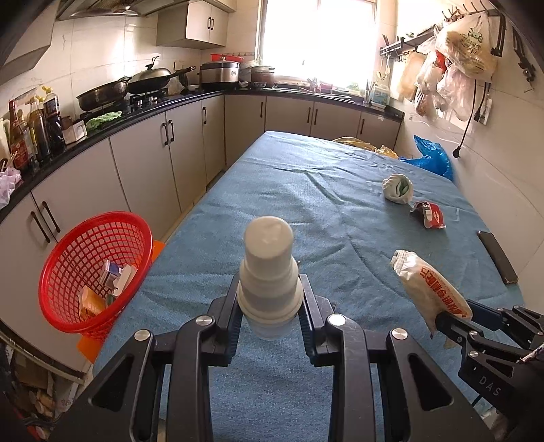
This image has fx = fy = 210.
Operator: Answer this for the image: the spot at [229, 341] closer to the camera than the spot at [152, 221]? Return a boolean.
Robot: True
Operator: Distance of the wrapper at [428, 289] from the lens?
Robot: 129 millimeters.
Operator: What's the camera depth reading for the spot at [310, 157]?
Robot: 485 millimeters.
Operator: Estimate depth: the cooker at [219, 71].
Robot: 1283 millimeters.
